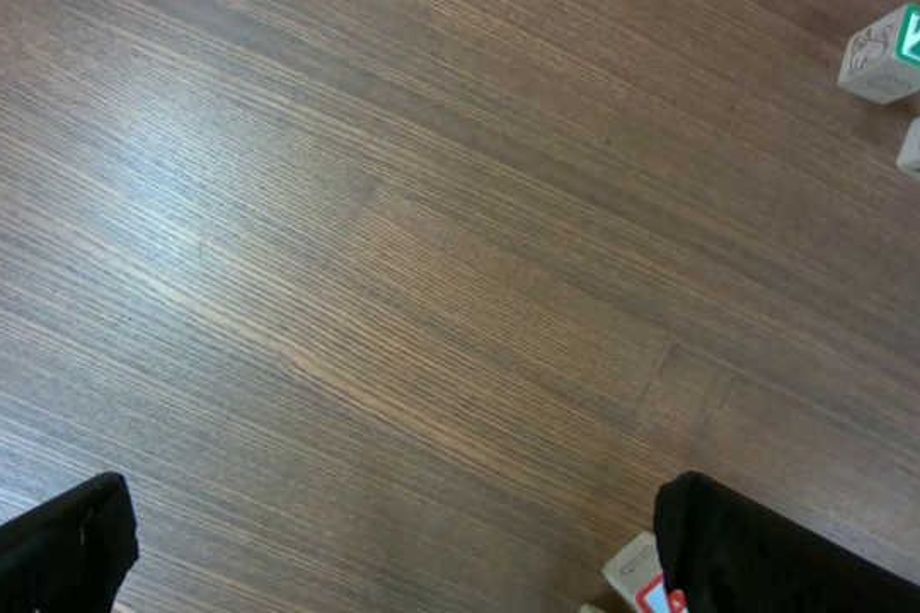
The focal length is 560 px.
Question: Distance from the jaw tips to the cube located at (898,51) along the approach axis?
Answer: ~21.9 cm

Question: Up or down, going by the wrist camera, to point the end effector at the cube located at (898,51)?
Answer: up

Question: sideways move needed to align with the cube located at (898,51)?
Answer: right 23.6 cm

